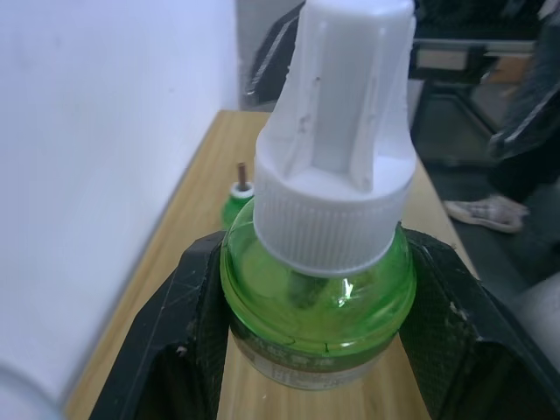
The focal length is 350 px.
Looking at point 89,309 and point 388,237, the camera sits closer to point 388,237.
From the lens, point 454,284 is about 65 mm away.
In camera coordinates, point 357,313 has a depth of 65 mm.
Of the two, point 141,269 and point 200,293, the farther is point 141,269.
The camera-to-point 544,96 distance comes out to 80 mm.
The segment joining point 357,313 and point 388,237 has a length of 16 mm.
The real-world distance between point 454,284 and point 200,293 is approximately 48 mm.
